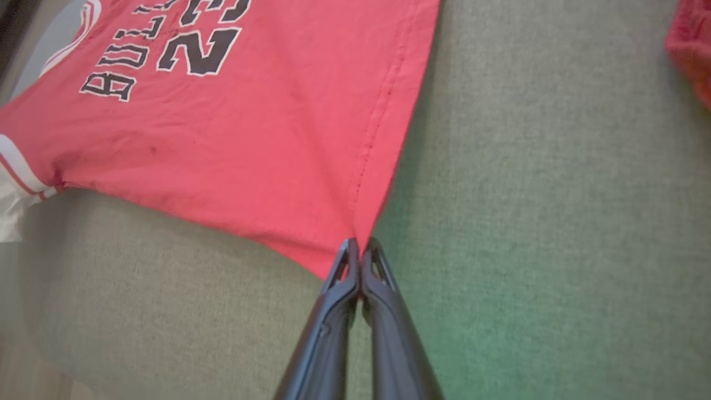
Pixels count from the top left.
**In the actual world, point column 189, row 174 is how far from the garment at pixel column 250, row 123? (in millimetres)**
61 mm

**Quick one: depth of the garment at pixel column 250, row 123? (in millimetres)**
211 mm

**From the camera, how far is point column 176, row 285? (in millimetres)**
209 mm

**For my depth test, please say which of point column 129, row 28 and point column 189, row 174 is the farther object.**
Point column 129, row 28

